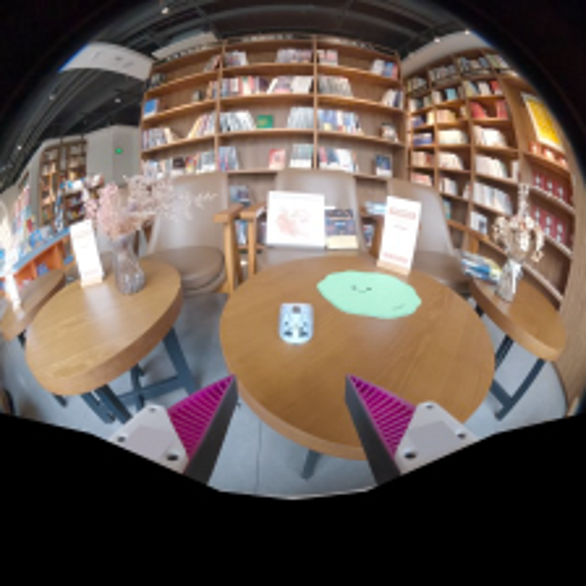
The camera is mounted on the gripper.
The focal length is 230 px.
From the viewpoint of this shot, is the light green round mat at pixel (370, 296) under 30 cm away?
No.
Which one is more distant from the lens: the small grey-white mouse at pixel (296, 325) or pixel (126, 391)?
pixel (126, 391)
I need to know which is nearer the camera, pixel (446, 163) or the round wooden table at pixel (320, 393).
round wooden table at pixel (320, 393)
